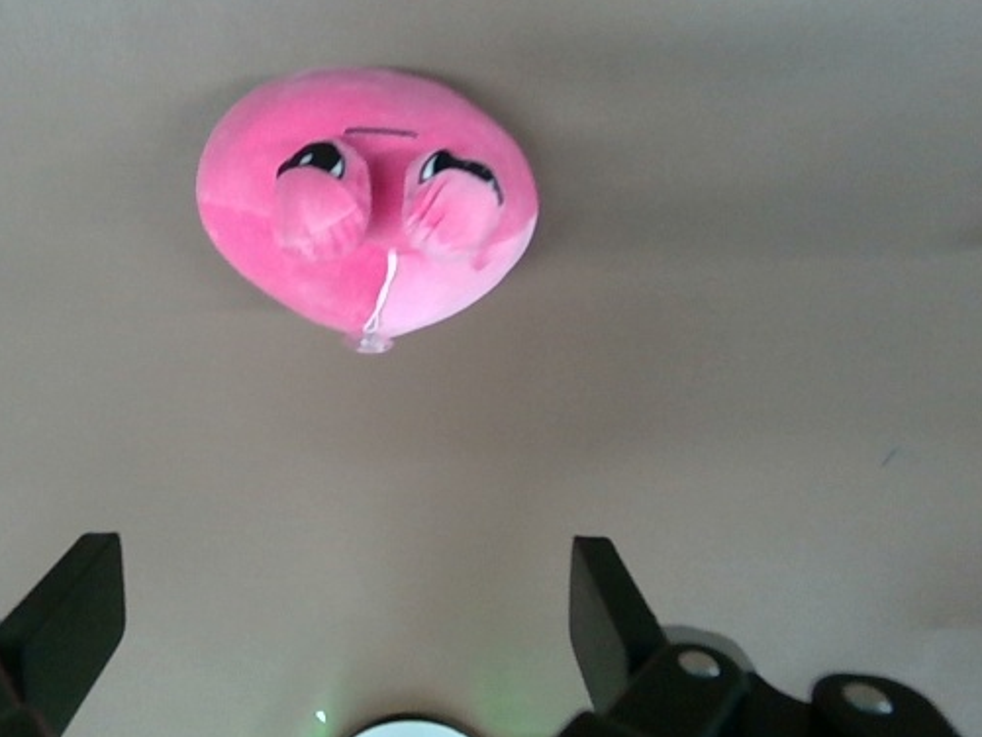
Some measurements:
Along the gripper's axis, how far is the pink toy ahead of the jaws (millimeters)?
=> That'd be 175 millimetres.
